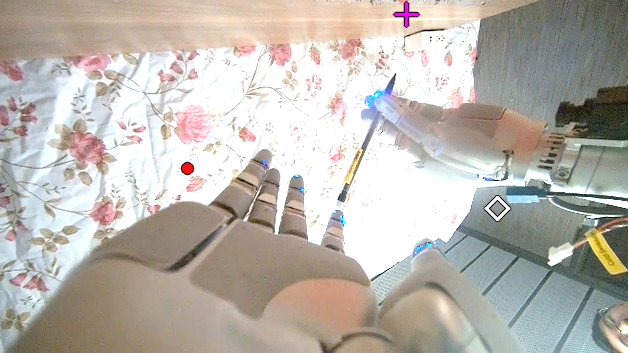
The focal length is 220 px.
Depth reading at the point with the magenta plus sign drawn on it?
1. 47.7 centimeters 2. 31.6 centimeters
1.
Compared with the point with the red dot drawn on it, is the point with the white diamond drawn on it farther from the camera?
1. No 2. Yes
2.
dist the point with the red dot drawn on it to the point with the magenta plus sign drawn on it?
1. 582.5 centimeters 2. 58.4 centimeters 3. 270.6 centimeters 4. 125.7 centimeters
2.
